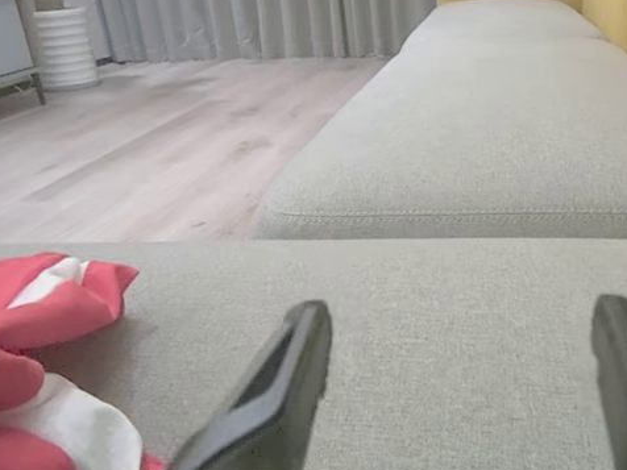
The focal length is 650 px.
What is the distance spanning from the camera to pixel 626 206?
0.569m

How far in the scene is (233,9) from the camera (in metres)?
3.924

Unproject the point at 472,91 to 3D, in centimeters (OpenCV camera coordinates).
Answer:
(23.0, -21.0, 92.9)

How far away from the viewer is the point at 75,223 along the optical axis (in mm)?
1696

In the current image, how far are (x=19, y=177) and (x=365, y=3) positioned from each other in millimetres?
2250

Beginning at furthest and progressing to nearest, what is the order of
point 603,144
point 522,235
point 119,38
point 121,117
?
point 119,38, point 121,117, point 603,144, point 522,235

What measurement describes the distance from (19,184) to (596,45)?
1.613 meters

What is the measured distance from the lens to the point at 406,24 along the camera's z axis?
144.65 inches

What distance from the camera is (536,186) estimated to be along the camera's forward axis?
0.613m

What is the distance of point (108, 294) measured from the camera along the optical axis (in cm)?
34.8

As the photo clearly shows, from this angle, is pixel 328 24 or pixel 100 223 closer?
pixel 100 223

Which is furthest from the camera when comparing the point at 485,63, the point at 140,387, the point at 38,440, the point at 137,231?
the point at 137,231

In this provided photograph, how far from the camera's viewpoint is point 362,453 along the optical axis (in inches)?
10.19

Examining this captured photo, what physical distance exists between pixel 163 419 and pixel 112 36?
13.856 feet

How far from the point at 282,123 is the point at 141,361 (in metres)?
2.173

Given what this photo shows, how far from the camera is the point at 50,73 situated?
336.4 cm

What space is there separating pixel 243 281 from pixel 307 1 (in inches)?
142.64

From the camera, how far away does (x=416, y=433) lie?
0.263 metres

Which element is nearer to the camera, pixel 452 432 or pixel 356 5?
pixel 452 432

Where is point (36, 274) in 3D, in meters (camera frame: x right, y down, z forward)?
(-0.130, 0.020, 0.343)

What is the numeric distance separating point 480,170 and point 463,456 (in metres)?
0.445

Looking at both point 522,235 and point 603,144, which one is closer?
point 522,235

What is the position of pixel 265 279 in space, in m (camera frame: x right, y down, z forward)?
(-0.028, 0.028, 0.419)
